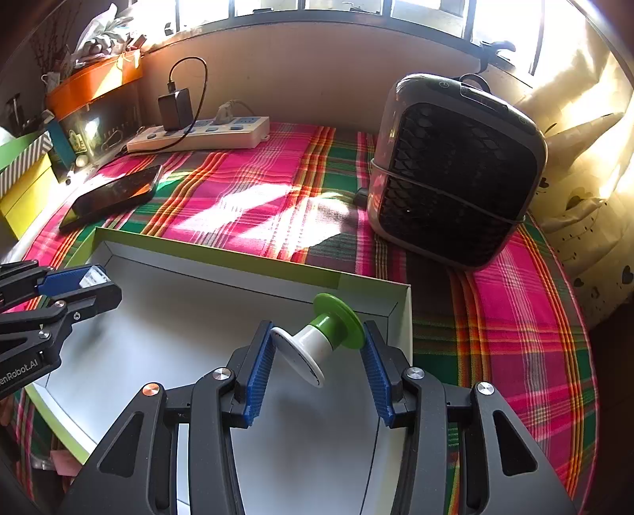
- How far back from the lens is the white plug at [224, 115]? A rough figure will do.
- 0.30 m
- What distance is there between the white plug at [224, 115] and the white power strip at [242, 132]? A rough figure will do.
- 0.07 m
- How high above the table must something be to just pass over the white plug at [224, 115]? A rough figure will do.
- 0.05 m
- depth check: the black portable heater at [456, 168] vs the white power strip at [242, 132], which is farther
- the white power strip
